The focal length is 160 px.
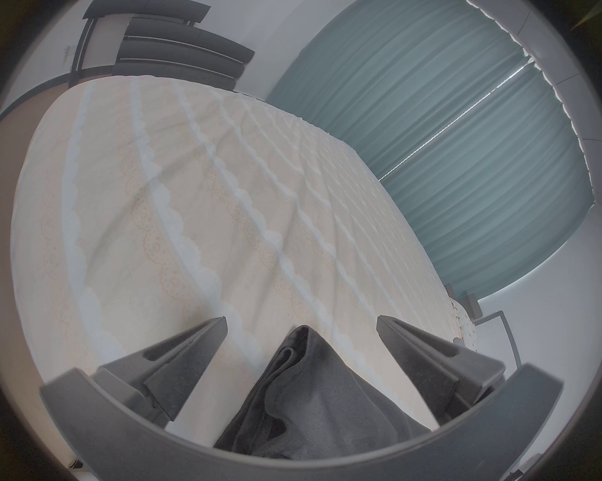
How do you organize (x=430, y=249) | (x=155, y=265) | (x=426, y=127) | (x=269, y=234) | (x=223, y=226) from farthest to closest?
(x=430, y=249) → (x=426, y=127) → (x=269, y=234) → (x=223, y=226) → (x=155, y=265)

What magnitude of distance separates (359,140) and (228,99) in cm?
143.9

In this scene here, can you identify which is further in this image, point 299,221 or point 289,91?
point 289,91

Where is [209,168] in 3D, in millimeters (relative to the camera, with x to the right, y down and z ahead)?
(-97, -76, 152)

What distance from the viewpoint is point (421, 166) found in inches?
44.68

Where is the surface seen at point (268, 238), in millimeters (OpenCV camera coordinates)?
(-32, -2, 160)

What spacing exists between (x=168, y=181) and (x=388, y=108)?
1716 mm

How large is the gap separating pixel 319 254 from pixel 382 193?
2.882 ft

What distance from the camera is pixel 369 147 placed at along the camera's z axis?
131.1cm

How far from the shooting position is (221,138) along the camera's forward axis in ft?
0.61

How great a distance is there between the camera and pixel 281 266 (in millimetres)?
153

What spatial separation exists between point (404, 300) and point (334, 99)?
1.79 meters

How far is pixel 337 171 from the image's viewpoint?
45.2cm

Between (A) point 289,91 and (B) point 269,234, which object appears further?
(A) point 289,91

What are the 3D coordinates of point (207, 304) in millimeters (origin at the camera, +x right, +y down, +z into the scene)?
(-63, 43, 96)

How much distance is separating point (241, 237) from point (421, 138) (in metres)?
1.65

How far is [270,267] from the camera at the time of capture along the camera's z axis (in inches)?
5.72

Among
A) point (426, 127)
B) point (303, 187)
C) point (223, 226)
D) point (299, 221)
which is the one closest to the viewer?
point (223, 226)

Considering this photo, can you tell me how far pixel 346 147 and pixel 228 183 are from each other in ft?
3.24

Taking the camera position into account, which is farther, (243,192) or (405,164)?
(405,164)

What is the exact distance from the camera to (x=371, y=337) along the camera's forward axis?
0.19 metres

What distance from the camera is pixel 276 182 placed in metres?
0.22

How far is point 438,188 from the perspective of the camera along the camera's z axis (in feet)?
3.67
